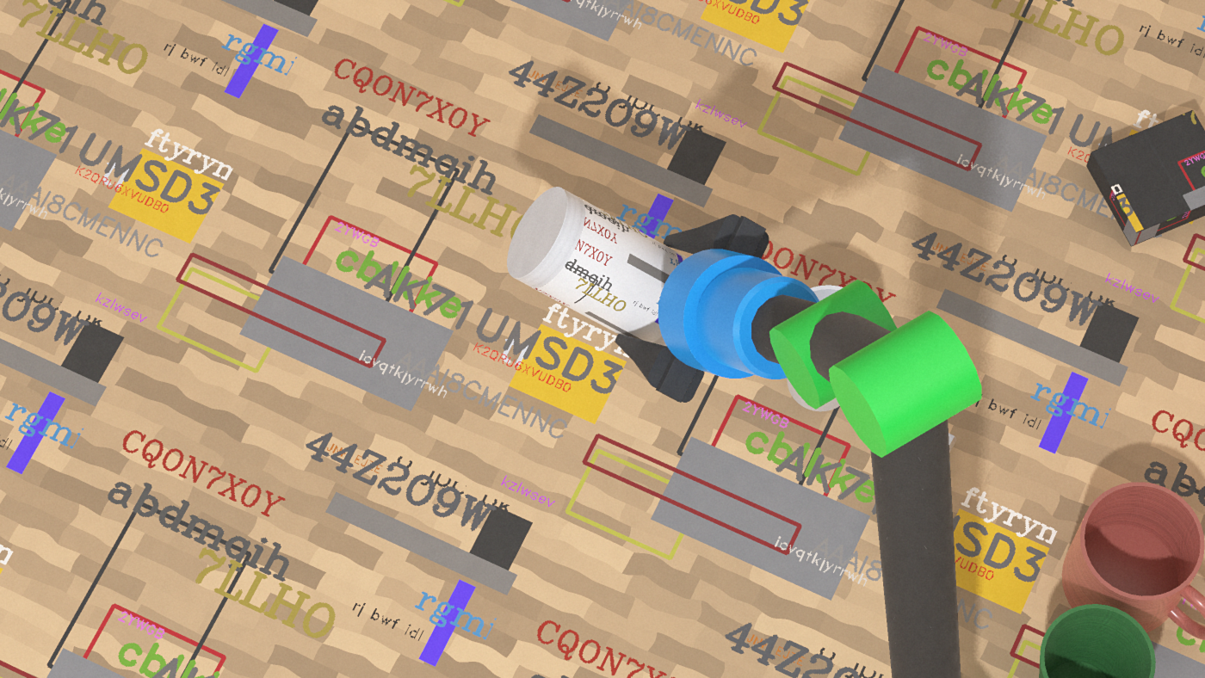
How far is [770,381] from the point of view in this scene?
2.191 metres

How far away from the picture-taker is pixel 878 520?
1667 mm

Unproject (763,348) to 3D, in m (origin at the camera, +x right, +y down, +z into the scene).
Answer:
(0.098, 0.006, 1.804)

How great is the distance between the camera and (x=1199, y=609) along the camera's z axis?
2047 mm

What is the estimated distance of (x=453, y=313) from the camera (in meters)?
2.211

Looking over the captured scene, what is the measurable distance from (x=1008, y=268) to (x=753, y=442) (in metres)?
0.238

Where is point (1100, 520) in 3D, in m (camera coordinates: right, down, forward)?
(0.356, 0.130, 2.125)

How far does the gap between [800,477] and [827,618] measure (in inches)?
4.25

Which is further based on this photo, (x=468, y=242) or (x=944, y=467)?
(x=468, y=242)

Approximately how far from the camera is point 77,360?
7.213 feet

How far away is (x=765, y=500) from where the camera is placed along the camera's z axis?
215.6cm

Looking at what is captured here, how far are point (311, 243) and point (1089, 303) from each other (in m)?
0.584

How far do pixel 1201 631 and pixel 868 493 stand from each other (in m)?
0.257

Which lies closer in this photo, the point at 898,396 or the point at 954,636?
the point at 898,396

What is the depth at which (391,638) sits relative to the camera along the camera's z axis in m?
2.119

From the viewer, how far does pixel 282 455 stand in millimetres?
2170

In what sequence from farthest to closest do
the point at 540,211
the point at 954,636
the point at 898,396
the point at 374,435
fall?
the point at 374,435, the point at 540,211, the point at 954,636, the point at 898,396
